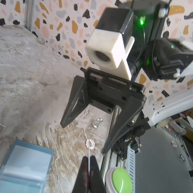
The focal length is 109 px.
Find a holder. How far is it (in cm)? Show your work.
Pixel: (26, 167)
Endpoints: (2, 165), (46, 178)
Apparent size = sqrt((46 - 2)^2 + (178 - 165)^2) = 46 px
Real size: about 10.6 cm
Depth = focal length * real size / apparent size = 109 * 10.6 / 46 = 25.1 cm
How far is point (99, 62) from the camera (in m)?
0.126
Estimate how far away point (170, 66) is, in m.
0.205
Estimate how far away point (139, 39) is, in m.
0.176
